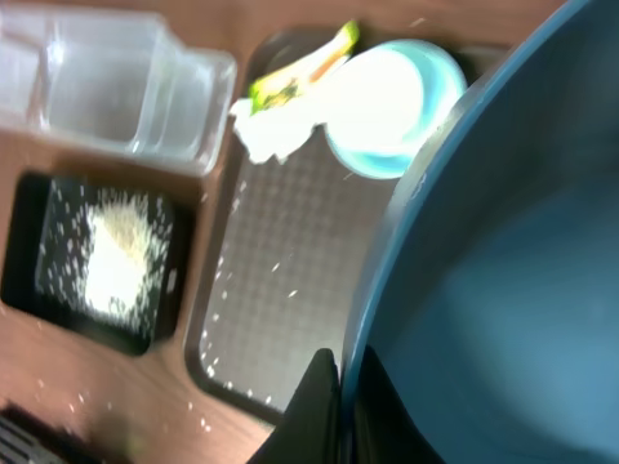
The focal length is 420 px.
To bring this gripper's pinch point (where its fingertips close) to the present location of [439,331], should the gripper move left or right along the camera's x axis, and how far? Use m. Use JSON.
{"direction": "right", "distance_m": 0.031}

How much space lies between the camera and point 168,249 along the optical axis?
18.50 inches

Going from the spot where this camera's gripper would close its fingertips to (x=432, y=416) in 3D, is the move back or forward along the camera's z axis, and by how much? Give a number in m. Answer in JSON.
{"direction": "forward", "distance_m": 0.021}

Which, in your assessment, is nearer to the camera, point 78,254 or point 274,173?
point 274,173

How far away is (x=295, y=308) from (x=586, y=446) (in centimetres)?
33.3

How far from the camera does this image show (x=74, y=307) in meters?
0.578

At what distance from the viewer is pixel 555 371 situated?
0.409 feet

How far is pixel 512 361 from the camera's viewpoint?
124mm

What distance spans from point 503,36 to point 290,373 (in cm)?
39.0

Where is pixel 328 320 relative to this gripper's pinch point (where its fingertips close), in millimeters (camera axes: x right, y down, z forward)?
(14, 56, 333)

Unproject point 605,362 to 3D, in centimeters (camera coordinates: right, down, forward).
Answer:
(9.3, 4.1, 12.5)

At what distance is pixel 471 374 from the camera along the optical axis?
121 millimetres

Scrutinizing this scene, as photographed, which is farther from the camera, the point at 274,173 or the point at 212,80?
the point at 212,80

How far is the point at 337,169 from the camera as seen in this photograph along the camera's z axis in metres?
0.429

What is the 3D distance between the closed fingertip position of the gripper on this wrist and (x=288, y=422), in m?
0.034

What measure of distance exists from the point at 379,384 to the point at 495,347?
0.067 meters

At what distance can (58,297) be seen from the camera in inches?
23.27

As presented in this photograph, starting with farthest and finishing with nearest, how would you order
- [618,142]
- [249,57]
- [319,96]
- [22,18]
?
[22,18] → [249,57] → [319,96] → [618,142]

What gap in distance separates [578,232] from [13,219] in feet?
2.160

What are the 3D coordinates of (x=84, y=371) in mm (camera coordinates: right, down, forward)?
(-296, 185, 570)

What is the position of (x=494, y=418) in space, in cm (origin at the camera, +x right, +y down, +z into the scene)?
(5.6, 5.6, 12.3)

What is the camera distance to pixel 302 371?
0.438m

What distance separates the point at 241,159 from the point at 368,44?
7.20 inches

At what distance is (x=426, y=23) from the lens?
0.400m

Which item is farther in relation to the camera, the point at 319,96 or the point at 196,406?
the point at 196,406

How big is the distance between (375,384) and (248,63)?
47.1 cm

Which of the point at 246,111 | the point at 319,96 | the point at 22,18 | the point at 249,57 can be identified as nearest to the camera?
the point at 319,96
